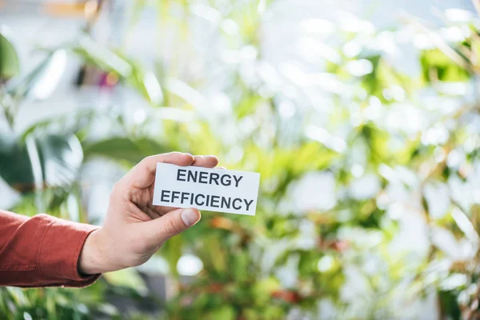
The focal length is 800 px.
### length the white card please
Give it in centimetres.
Approximately 9.8 centimeters.

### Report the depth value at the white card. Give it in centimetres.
Maybe 76.1 centimeters.

